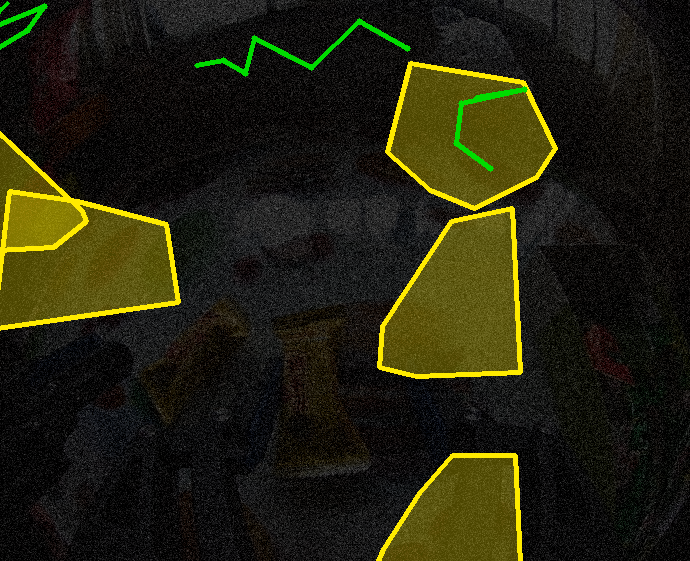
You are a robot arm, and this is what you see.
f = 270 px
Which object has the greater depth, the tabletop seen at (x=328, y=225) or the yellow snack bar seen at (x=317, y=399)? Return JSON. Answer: {"estimate": "tabletop"}
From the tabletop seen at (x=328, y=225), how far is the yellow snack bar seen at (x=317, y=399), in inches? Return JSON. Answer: {"estimate_in": 5.2}
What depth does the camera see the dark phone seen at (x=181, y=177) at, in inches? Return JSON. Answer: {"estimate_in": 10.6}
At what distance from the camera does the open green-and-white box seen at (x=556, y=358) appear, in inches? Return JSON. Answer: {"estimate_in": 4.0}
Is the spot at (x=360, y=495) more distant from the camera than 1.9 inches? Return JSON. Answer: {"estimate": true}
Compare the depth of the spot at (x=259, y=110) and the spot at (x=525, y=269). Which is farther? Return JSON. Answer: {"estimate": "spot at (x=259, y=110)"}
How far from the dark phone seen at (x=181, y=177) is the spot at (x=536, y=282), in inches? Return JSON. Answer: {"estimate_in": 14.9}
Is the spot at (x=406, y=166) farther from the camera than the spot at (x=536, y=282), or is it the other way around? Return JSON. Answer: {"estimate": "spot at (x=406, y=166)"}
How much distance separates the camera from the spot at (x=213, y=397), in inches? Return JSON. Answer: {"estimate_in": 4.8}
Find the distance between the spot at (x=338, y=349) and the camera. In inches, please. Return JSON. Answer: {"estimate_in": 5.2}
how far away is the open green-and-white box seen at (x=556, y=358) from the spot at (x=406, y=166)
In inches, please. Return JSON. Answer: {"estimate_in": 8.7}
